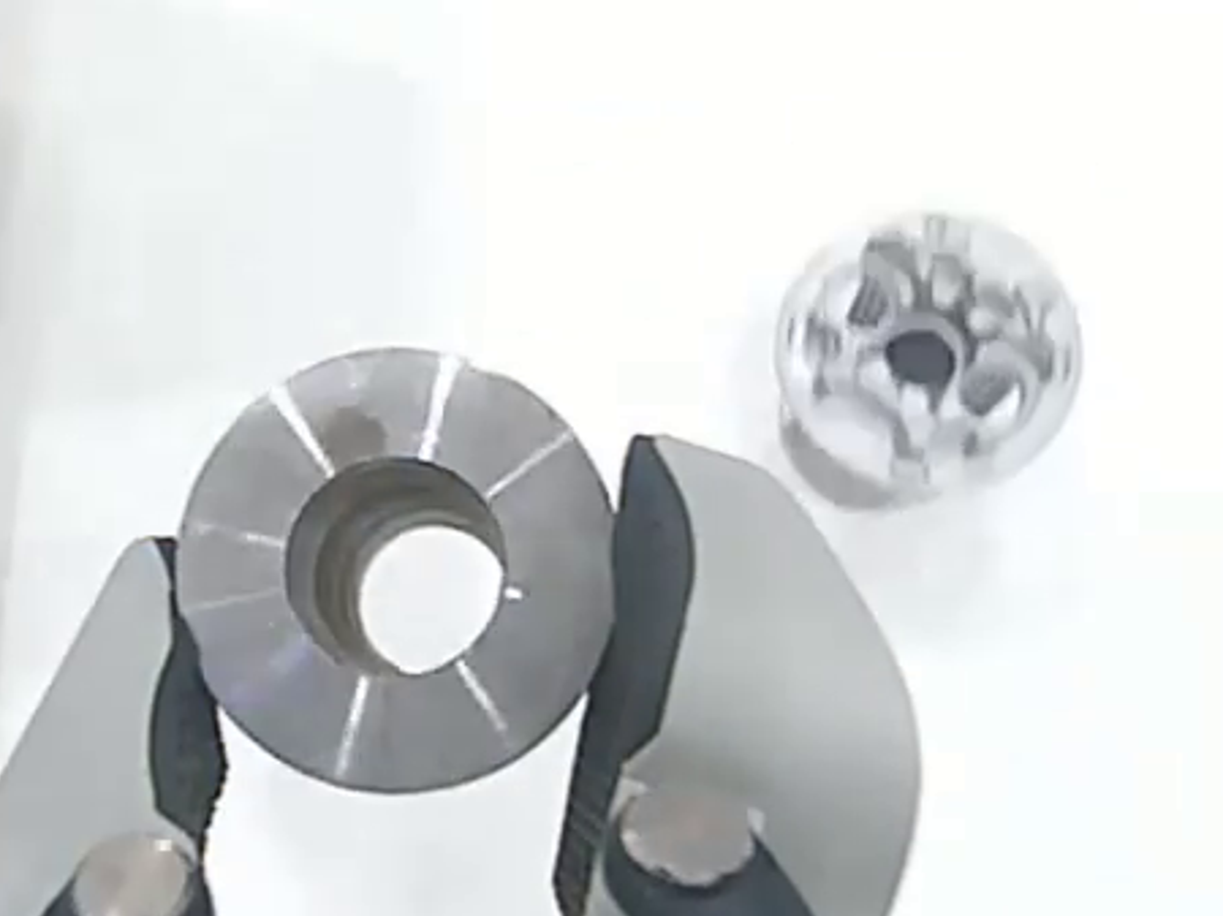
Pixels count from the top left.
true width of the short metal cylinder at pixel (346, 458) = 0.036 m
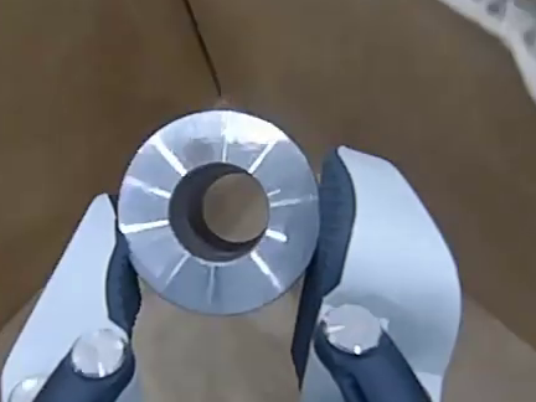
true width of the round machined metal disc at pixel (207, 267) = 0.036 m
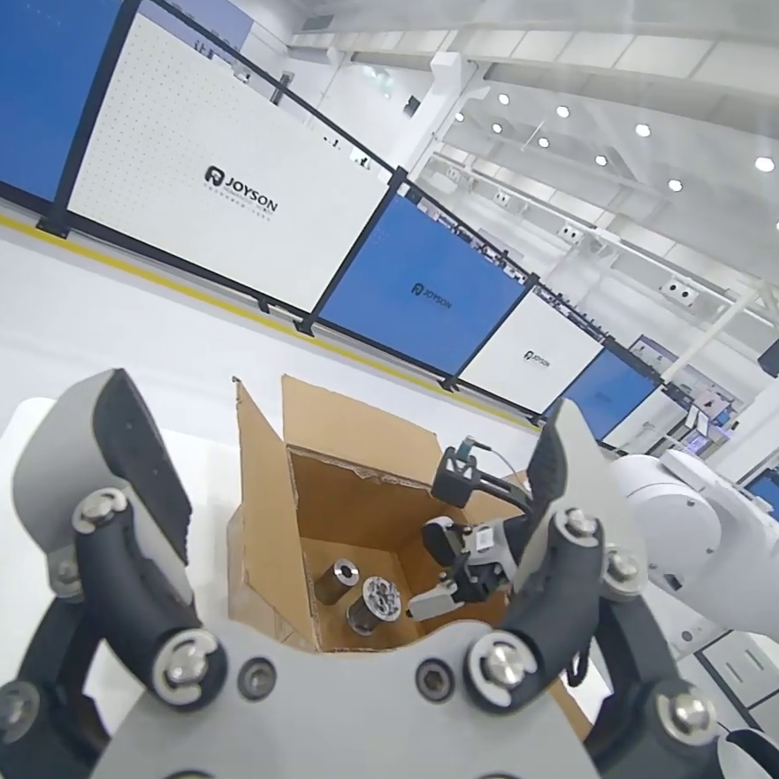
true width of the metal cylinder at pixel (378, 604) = 0.054 m
